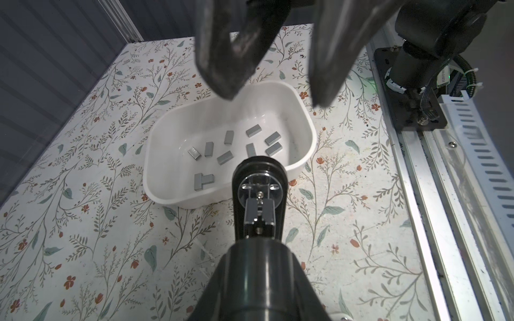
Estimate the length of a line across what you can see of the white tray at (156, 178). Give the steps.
Real size ≈ 24.7 cm
Opposite edges: (143, 169), (312, 120)
Size in pixels = sqrt((312 - 143)^2 + (169 - 120)^2) = 176 px
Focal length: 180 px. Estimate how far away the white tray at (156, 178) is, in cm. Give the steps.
Depth = focal length * real size / size in pixels = 180 * 24.7 / 176 = 25.3 cm
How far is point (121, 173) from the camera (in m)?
0.345
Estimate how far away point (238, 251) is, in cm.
7.0
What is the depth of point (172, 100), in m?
0.423
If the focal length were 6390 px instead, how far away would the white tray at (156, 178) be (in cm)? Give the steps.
Depth = focal length * real size / size in pixels = 6390 * 24.7 / 176 = 896.8 cm
